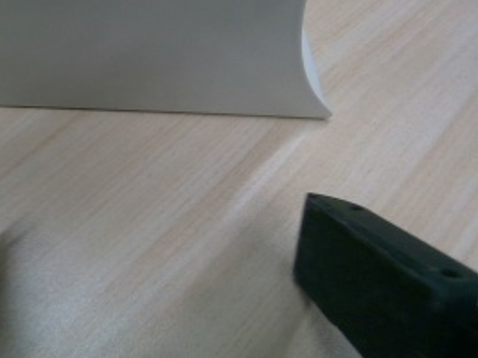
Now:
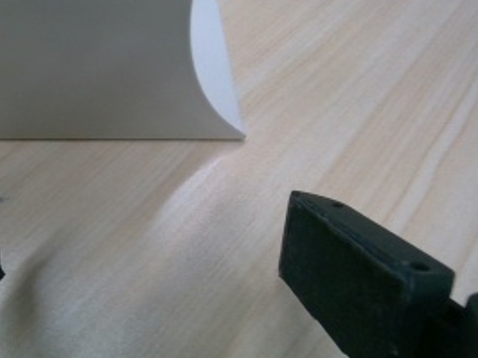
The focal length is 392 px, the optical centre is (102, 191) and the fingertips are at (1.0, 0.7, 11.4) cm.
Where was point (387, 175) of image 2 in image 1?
out of view
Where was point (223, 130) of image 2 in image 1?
[310, 107]
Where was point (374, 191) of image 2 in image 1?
out of view
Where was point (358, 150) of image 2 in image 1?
[457, 135]
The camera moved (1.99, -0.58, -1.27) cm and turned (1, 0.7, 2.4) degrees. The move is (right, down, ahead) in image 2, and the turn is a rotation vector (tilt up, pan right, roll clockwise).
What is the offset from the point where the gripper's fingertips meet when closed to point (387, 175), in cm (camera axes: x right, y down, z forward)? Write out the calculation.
In image 1: out of view, so can't triangulate
Depth ≈ 13.3 cm
Right of the camera = (x − centre x) × depth ÷ focal length = (387 − 102) × 13.3 ÷ 392 = 9.7 cm
Down from the camera = (y − centre y) × depth ÷ focal length = (175 − 191) × 13.3 ÷ 392 = -0.5 cm
Offset = (right, down, depth) − fingertips = (9.7, -0.5, 13.3) − (1.0, 0.7, 11.4) = (8.7, -1.2, 1.9) cm
If I closed now, would that point be between the fingertips? no
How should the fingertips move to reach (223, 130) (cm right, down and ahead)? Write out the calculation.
In image 1: (310, 107)
Lens distortion: small
Without the rotation = (310, 107) rotated by (-1, -0.7, -2.4) degrees = (300, 106)
Shift in x = 300 − 223 = 77 px
Pixels from centre = 300 − 102 = 198 px
Depth = (focal length × move right − pixels from centre × move ahead) ÷ shift = (392 × 1.99 − 198 × (-1.27)) ÷ 77 = (780.08 − (-251.46)) ÷ 77 = 1031.54 ÷ 77 = 13.4 cm
Right of the camera = (x − centre x) × depth ÷ focal length = (223 − 102) × 13.4 ÷ 392 = 4.1 cm
Down from the camera = (y − centre y) × depth ÷ focal length = (130 − 191) × 13.4 ÷ 392 = -2.1 cm
Offset = (right, down, depth) − fingertips = (4.1, -2.1, 13.4) − (1.0, 0.7, 11.4) = (3.1, -2.8, 2.0) cm
If I closed now, would that point be between the fingertips? no
